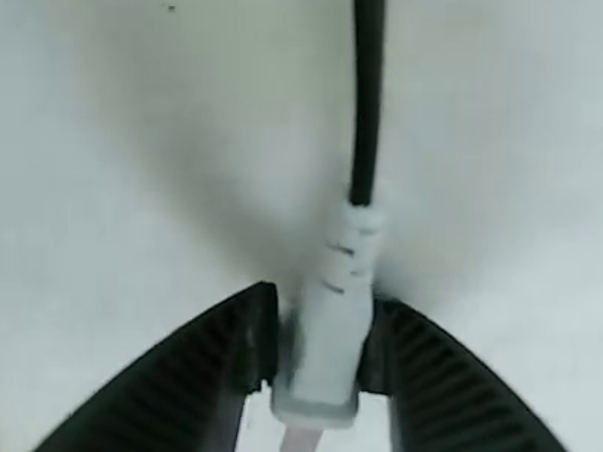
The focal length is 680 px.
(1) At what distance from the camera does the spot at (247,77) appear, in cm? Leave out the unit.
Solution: 9.9
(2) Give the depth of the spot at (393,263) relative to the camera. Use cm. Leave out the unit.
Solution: 11.3
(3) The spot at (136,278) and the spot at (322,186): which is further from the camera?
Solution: spot at (136,278)
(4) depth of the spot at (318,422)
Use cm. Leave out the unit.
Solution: 12.4
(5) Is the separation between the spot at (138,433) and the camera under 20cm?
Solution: Yes.
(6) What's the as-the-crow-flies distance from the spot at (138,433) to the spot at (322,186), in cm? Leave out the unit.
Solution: 4.5
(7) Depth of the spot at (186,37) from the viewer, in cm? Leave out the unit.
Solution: 9.8
